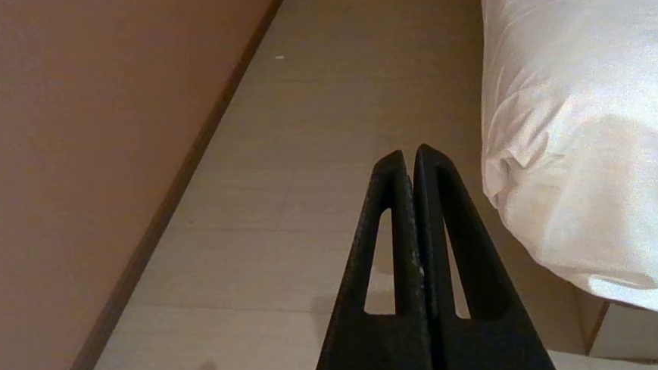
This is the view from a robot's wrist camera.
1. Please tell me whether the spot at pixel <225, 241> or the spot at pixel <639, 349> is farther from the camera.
The spot at pixel <225, 241> is more distant.
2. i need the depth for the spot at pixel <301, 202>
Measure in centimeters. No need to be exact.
Its depth is about 110 cm.
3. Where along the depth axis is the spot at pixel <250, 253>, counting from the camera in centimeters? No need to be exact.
The spot at pixel <250, 253> sits about 103 cm away.
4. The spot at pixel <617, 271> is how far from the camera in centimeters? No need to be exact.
Somewhere near 49 cm.
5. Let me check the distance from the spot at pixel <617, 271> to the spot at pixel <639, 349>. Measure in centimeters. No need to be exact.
They're about 31 cm apart.
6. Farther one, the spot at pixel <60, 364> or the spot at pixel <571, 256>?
Looks like the spot at pixel <60, 364>.
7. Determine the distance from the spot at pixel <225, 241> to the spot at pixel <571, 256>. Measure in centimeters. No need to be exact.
Just about 73 cm.
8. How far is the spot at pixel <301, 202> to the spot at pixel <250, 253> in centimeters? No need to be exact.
roughly 16 cm
